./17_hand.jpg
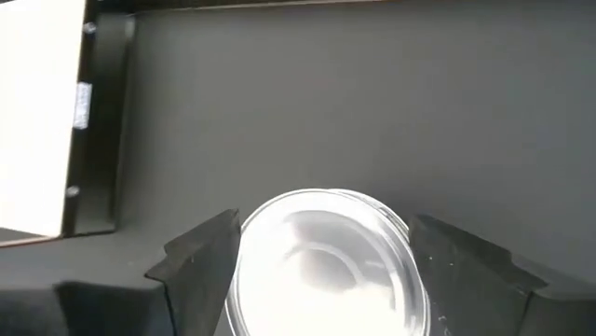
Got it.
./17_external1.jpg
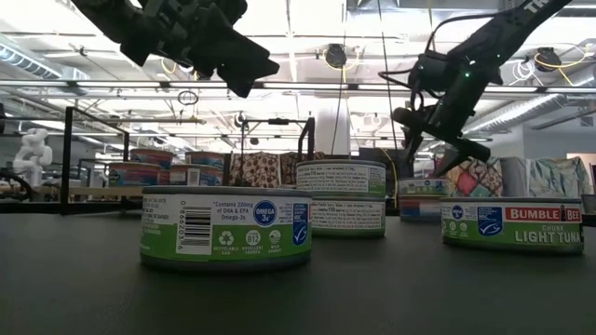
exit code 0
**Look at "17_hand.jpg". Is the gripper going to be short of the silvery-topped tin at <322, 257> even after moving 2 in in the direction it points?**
No.

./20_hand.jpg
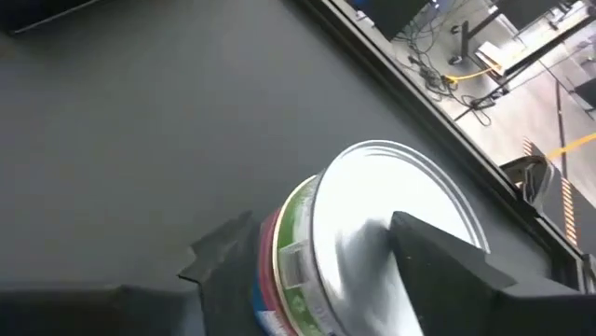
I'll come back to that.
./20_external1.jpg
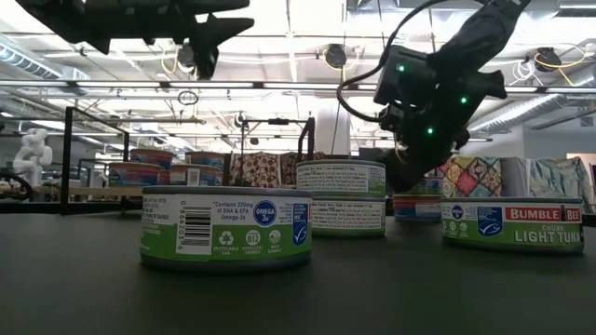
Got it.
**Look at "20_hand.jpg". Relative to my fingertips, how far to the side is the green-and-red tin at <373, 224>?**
0.6 in right.

